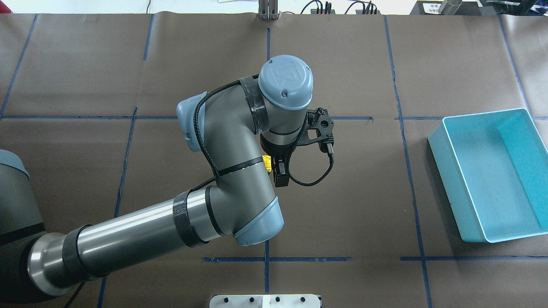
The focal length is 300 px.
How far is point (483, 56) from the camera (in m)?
0.98
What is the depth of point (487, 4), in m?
1.17
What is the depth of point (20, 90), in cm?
92.7
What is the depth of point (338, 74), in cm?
95.4
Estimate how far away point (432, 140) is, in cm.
84.9
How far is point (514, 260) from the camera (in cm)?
76.3
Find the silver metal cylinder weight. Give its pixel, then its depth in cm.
(448, 7), 107.8 cm
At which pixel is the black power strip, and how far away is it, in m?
(370, 10), 1.126 m
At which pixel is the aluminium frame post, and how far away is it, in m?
(267, 9), 0.989 m
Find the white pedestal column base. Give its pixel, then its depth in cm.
(290, 300), 70.9 cm
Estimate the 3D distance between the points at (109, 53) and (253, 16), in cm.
48.8
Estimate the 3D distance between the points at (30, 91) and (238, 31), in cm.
67.6
